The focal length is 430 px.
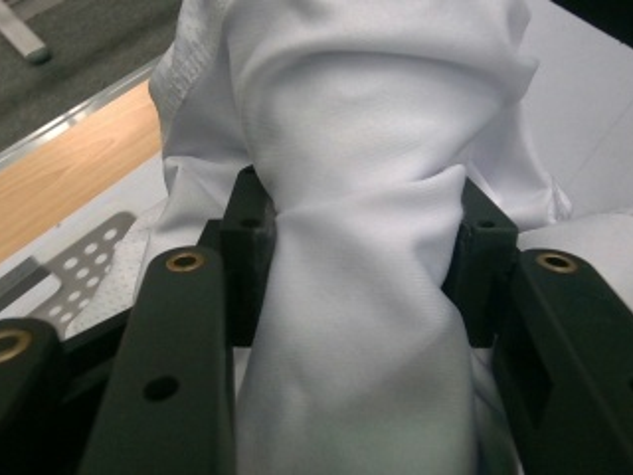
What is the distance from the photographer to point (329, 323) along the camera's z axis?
0.079 meters

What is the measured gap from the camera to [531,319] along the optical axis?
2.84 inches

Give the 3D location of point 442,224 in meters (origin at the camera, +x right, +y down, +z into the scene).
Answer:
(0.024, -0.002, 0.083)

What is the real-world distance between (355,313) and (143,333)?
0.119 ft

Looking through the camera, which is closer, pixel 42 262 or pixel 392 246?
pixel 392 246

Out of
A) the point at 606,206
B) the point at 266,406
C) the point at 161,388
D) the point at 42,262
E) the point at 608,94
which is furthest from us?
the point at 608,94

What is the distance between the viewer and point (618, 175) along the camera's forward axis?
427 millimetres

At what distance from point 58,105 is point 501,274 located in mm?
1514

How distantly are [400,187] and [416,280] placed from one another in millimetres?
18

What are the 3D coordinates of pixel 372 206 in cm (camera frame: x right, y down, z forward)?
(1.1, -0.6, 8.1)

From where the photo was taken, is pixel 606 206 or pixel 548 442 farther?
pixel 606 206

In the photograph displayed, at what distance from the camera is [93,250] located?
0.283 m

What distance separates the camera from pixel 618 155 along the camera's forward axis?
0.438 metres

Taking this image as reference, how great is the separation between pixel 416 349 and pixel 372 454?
0.063 ft

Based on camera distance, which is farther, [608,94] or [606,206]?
[608,94]

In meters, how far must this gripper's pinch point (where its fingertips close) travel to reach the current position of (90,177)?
0.378

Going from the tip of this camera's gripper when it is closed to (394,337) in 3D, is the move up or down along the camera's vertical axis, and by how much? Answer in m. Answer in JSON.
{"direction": "down", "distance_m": 0.022}

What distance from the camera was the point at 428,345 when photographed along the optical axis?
7.6 cm

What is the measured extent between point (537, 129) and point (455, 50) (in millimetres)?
418

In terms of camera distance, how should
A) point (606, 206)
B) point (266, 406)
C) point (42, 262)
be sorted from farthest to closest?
point (606, 206), point (42, 262), point (266, 406)

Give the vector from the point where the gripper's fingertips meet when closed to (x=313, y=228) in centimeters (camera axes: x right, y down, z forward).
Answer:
(-0.6, 0.3, -2.5)

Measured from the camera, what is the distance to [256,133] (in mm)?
94

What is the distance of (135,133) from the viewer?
43.8 centimetres

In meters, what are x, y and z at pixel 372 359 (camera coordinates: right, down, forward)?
(0.010, 0.022, 0.077)

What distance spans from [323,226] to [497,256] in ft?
0.113

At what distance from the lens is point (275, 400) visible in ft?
0.256

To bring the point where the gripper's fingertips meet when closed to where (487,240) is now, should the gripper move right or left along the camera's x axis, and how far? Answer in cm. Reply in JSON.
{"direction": "right", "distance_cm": 2.8}
